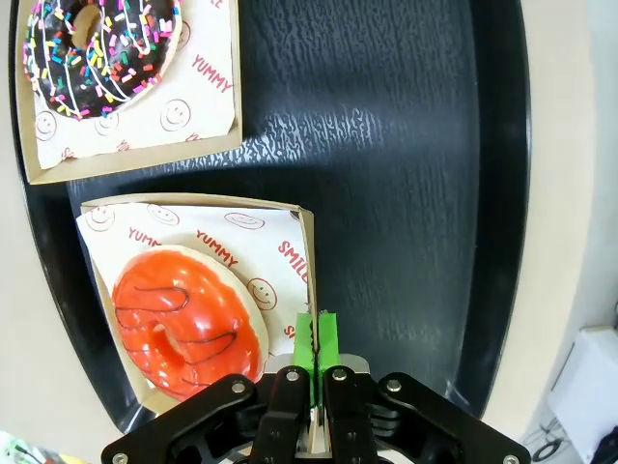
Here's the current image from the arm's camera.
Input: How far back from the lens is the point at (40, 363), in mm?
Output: 247
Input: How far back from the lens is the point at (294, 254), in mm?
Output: 154
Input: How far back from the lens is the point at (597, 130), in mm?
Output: 171
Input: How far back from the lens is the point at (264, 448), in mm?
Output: 70
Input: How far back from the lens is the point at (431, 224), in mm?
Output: 191
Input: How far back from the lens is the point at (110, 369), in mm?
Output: 222
